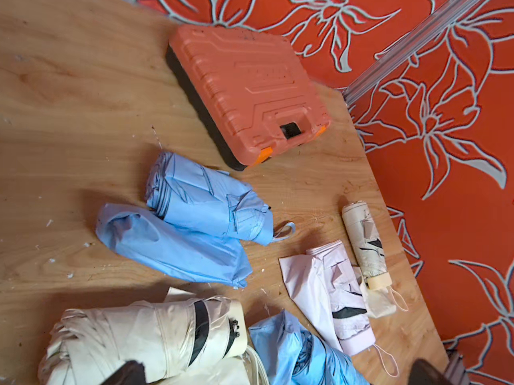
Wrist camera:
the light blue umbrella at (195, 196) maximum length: 16 cm.
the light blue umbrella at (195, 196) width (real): 7 cm.
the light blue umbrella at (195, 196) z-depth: 29 cm.
